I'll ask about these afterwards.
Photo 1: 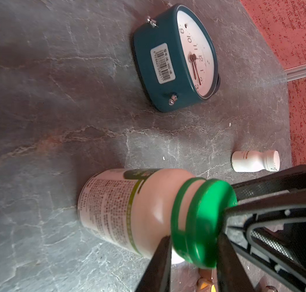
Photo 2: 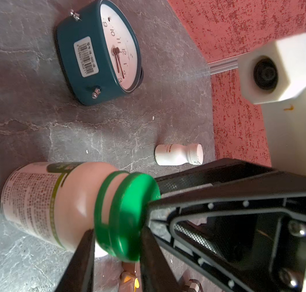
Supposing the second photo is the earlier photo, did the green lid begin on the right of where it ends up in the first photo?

no

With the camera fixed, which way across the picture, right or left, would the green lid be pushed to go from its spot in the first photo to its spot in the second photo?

left

